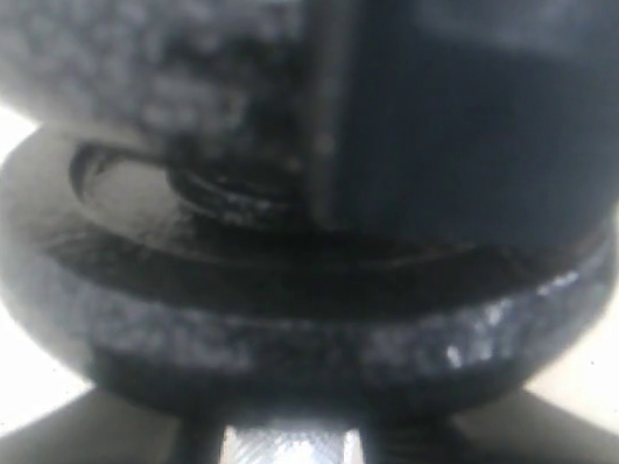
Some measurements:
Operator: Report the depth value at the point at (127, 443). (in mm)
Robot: 64
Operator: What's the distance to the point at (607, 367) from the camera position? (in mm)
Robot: 207
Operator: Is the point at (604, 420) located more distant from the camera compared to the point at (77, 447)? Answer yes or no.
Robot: yes
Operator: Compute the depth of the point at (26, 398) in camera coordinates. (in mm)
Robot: 190
